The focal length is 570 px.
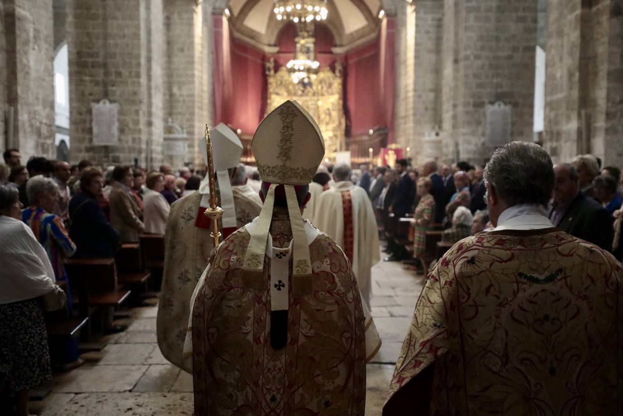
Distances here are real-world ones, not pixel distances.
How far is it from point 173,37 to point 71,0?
5733 mm

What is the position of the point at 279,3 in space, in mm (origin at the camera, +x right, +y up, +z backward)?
(-1046, 6766, -18953)

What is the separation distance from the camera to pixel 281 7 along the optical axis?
18.9 m

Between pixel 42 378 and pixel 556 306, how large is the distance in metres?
3.06

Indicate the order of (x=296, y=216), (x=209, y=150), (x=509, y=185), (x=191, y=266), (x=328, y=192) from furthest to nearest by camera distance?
(x=328, y=192) → (x=191, y=266) → (x=209, y=150) → (x=296, y=216) → (x=509, y=185)

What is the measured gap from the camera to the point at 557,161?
8.79 m

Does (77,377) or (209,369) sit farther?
(77,377)

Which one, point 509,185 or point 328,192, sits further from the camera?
point 328,192

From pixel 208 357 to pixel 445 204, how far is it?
6603 mm

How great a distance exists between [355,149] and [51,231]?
2143cm

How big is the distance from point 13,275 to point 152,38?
10.3 metres

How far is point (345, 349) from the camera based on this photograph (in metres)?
2.22

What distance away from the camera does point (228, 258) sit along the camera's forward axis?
2.19 metres

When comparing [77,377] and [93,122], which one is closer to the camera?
[77,377]

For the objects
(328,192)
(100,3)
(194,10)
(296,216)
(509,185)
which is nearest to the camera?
(509,185)

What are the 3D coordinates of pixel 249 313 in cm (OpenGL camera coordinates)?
(-24, -40, -218)

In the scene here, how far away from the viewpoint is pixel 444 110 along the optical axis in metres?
13.9

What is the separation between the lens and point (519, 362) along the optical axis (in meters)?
1.78

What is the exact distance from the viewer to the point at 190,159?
56.6 ft

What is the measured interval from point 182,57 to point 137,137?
610 cm

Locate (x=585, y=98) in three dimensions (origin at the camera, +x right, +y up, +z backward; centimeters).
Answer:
(403, 161, -841)

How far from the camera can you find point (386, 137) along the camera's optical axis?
2089 cm

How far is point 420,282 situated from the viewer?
799cm
